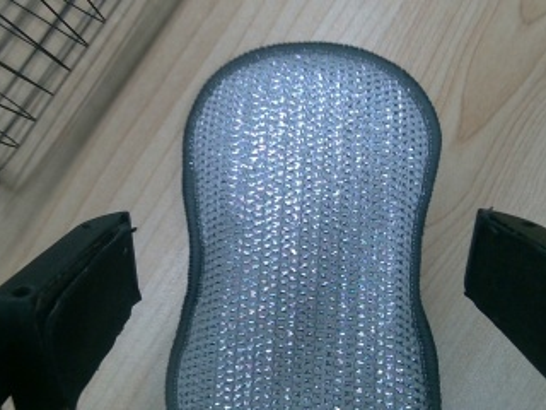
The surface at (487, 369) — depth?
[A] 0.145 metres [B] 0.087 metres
[A] 0.145 metres
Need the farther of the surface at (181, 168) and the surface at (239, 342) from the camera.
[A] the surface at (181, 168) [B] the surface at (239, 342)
[A] the surface at (181, 168)
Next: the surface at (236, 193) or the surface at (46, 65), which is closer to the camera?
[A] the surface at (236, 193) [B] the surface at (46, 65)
[A] the surface at (236, 193)
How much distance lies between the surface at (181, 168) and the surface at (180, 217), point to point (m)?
0.021 metres.
